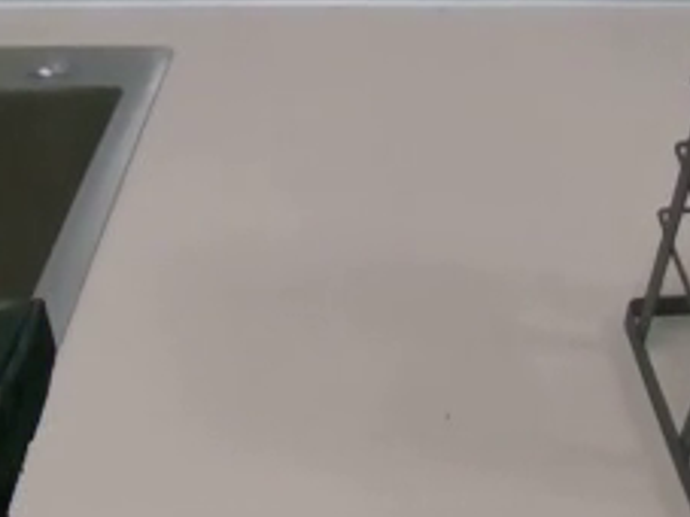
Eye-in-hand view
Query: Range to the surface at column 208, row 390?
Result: 42.6 cm
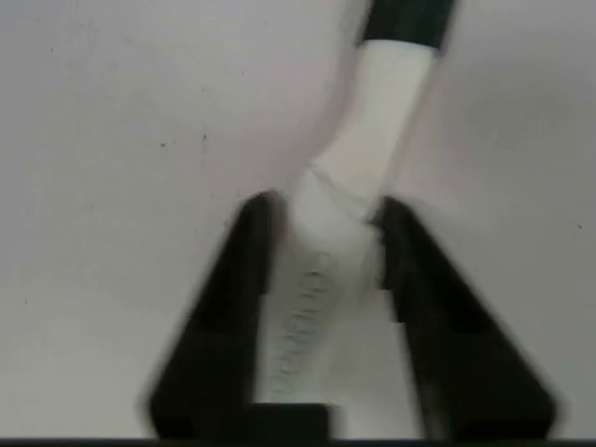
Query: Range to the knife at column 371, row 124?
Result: 10.8 cm
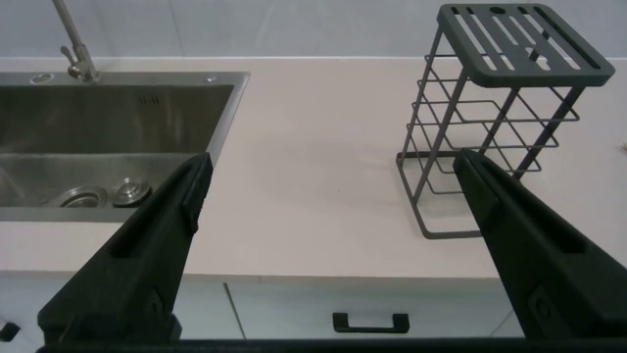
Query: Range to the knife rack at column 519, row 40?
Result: 28.1 cm
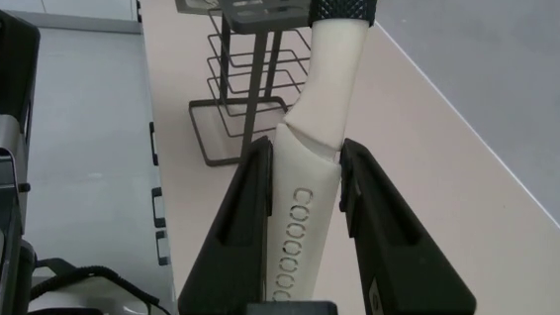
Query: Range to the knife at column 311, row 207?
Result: 11.4 cm
